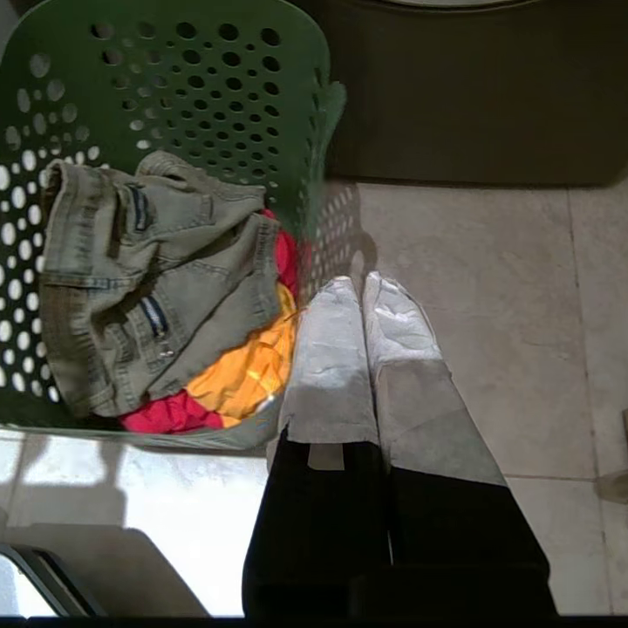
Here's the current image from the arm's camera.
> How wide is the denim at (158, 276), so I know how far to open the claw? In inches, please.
8.8 inches
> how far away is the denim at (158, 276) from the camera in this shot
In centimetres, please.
59.2 centimetres
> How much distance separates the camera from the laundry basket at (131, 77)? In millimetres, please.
577 millimetres
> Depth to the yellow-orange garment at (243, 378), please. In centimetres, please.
60.0 centimetres
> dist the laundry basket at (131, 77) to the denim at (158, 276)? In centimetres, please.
20.5 centimetres
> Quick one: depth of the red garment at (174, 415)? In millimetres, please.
629 millimetres
